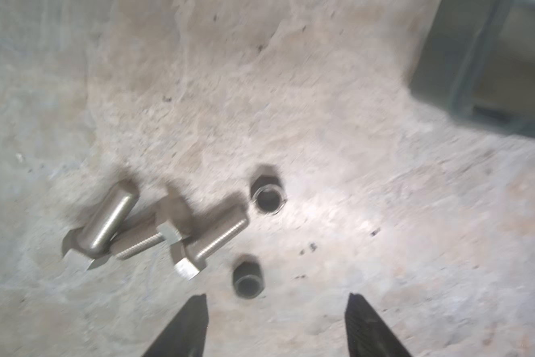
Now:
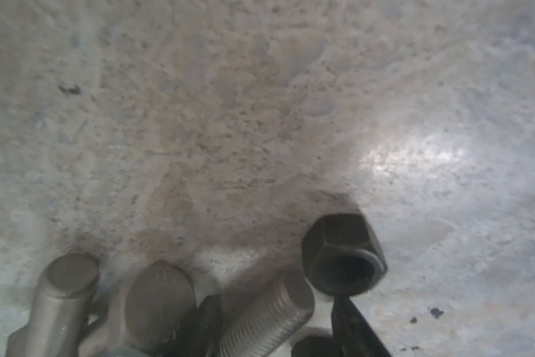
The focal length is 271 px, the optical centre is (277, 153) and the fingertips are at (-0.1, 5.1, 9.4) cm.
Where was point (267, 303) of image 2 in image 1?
[229, 216]
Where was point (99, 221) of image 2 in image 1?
[150, 164]
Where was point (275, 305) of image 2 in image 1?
[233, 217]
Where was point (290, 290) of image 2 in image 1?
[242, 210]
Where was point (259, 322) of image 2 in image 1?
[222, 226]
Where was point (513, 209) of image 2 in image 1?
[340, 184]
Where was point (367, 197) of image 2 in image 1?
[281, 169]
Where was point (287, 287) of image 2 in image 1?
[241, 209]
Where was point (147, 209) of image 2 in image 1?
[178, 161]
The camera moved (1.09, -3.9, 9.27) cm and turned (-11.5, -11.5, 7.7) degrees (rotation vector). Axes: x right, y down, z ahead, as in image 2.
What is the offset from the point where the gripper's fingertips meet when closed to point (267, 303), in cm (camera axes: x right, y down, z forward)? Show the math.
Same point in image 1: (229, 216)
Lens distortion: small
Without the rotation = (229, 216) rotated by (11.5, 11.5, -7.7) degrees = (289, 162)
Disparity in y = 162 - 303 = -141 px
Pixels from centre = 162 - 153 = 9 px
Depth = (focal length * move down - pixels from centre * move ahead) / disparity = (271 * (-3.9) - 9 * 9.27) / (-141) = (-1056.9 - 83.43) / (-141) = -1140.33 / (-141) = 8.1 cm
Right of the camera ≈ -0.3 cm
Down from the camera ≈ 4.2 cm
Offset = (right, down, depth) - fingertips = (-0.3, 4.2, 8.1) - (-0.1, 5.1, 9.4) = (-0.2, -0.9, -1.3) cm
Between the fingers? maybe
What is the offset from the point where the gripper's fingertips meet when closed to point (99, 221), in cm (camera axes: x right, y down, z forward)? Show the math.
Same point in image 1: (150, 164)
Lens distortion: small
Without the rotation = (150, 164) rotated by (11.5, 11.5, -7.7) degrees = (210, 123)
Disparity in x = 210 - 99 = 111 px
Pixels from centre = 210 - 277 = -67 px
Depth = (focal length * move right - pixels from centre * move ahead) / disparity = (271 * 1.09 - (-67) * 9.27) / 111 = (295.39 - (-621.09)) / 111 = 916.48 / 111 = 8.3 cm
Right of the camera ≈ -5.4 cm
Down from the camera ≈ 1.9 cm
Offset = (right, down, depth) - fingertips = (-5.4, 1.9, 8.3) - (-0.1, 5.1, 9.4) = (-5.3, -3.2, -1.1) cm
Between the fingers? no
